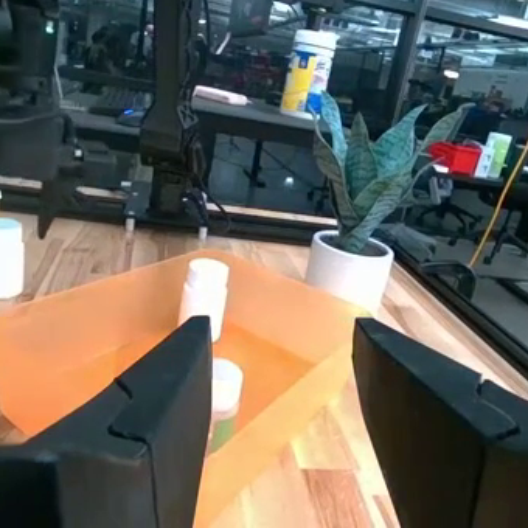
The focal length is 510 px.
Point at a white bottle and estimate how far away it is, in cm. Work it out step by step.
Position in the image: (0, 239)
Edge pixels: (1, 218), (1, 298)
Span in pixels = 298 − 218 = 80 px
Real span ≈ 7.6 cm
Distance from the camera = focal length × real span ÷ span in pixels = 510 × 7.6 ÷ 80 = 48.5 cm
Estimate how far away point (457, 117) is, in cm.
49.3
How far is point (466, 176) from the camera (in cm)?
244.4
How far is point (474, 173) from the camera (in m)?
2.464
